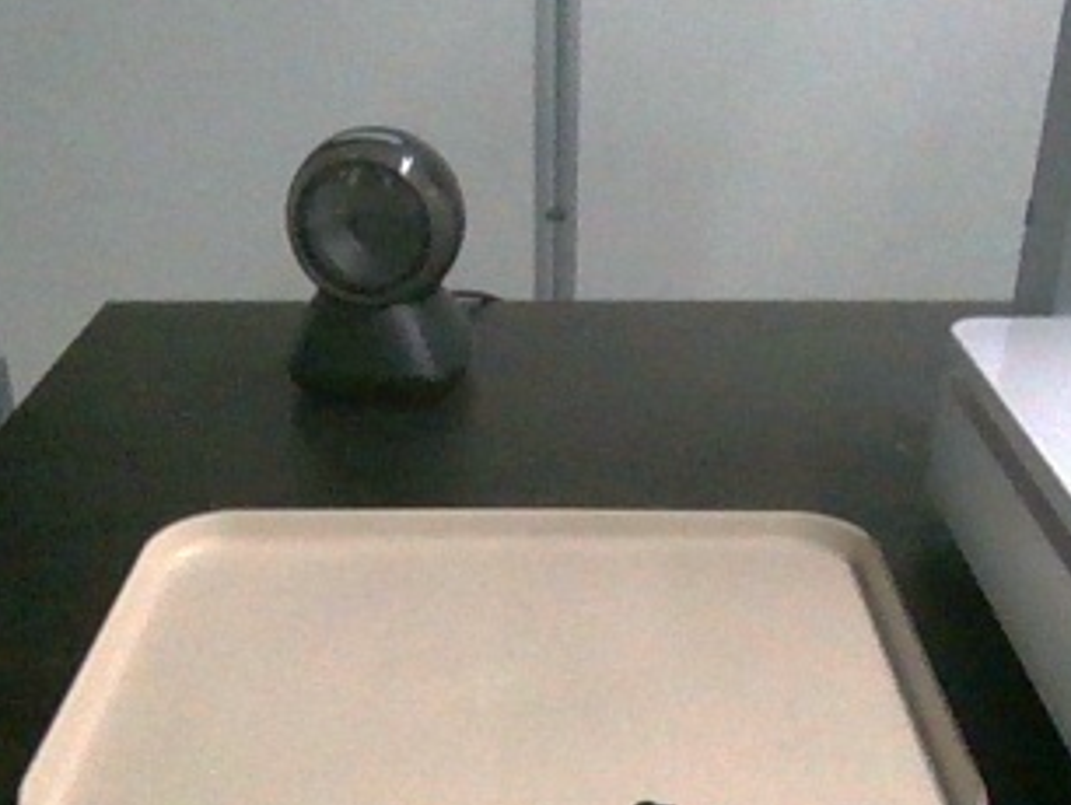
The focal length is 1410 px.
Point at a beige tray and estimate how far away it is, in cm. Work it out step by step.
Pixel: (355, 687)
Edges: (72, 687), (936, 692)
Apparent size = sqrt((936 - 72)^2 + (692 - 687)^2) = 864 px
Real size: about 30.3 cm
Distance = focal length * real size / apparent size = 1410 * 30.3 / 864 = 49.4 cm
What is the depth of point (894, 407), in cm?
73.2
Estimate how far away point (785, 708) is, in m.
0.496
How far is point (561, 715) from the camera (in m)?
0.495
